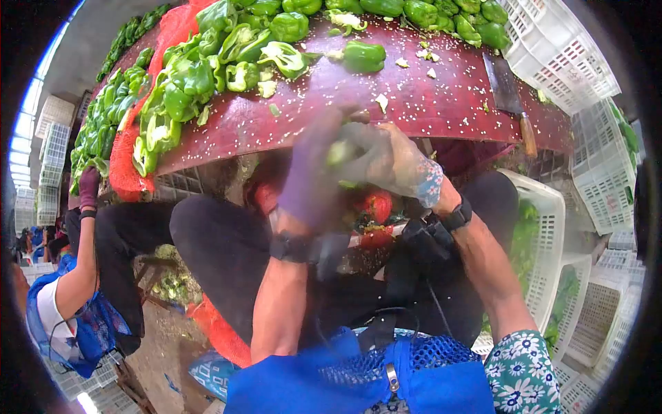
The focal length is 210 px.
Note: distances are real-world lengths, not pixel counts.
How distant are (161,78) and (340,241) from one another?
1.932 feet

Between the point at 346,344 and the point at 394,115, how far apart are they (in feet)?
1.224

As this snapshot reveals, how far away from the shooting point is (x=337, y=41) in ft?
1.112

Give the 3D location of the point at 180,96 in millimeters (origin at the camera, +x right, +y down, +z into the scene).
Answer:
(-285, -222, 292)

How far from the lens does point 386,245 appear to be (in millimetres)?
363

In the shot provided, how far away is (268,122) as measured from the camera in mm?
347

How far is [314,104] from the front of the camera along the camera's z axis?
33.8 centimetres

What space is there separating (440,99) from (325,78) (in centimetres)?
21.6

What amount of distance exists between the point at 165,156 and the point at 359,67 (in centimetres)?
45.4

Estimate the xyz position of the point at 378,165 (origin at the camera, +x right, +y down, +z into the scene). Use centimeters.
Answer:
(5.2, -4.7, 21.2)

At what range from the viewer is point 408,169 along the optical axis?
206 mm

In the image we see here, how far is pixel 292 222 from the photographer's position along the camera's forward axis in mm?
245

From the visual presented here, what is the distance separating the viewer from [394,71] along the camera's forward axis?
1.050 feet

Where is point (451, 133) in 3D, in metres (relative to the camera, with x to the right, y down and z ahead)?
(0.216, -0.135, 0.306)

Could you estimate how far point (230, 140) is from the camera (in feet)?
1.158

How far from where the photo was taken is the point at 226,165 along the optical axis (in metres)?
0.702
